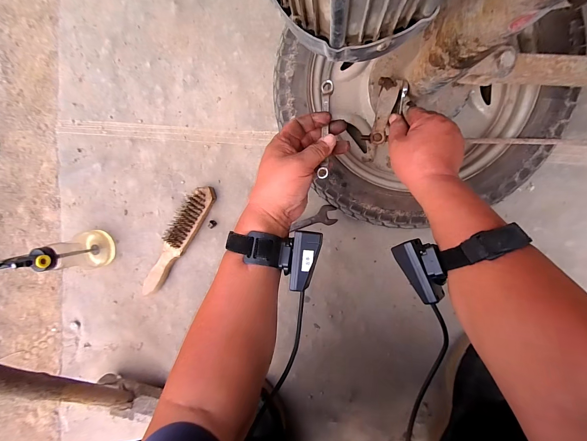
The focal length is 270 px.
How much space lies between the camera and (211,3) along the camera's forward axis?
497mm

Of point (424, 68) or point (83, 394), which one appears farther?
point (83, 394)

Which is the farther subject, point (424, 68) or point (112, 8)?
point (112, 8)

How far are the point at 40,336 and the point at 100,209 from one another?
0.346 meters

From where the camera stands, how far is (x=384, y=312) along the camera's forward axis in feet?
1.656

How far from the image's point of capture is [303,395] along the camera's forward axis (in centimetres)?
48.7

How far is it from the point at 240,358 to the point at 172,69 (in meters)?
0.522

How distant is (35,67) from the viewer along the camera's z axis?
53.7 centimetres

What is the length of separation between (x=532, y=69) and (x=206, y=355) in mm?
466

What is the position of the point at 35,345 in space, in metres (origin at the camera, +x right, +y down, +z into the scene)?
(-0.585, 0.283, 0.611)

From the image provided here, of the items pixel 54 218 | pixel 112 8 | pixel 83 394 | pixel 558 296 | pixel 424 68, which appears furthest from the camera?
pixel 54 218

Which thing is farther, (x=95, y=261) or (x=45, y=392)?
(x=95, y=261)

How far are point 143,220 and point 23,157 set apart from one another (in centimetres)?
28.5

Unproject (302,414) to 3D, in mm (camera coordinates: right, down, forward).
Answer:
(16, 347, 476)

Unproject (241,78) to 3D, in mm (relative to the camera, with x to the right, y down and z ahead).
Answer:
(-97, -265, 497)

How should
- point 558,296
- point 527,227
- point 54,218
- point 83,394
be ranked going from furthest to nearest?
point 54,218 > point 527,227 > point 83,394 > point 558,296

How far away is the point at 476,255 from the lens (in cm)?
23.6

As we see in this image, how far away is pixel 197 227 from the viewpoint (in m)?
0.520

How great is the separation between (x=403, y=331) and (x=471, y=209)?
0.323 metres

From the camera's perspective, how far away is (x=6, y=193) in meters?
0.576

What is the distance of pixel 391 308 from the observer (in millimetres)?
503

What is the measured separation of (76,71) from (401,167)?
642 mm

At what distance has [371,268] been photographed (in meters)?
0.507
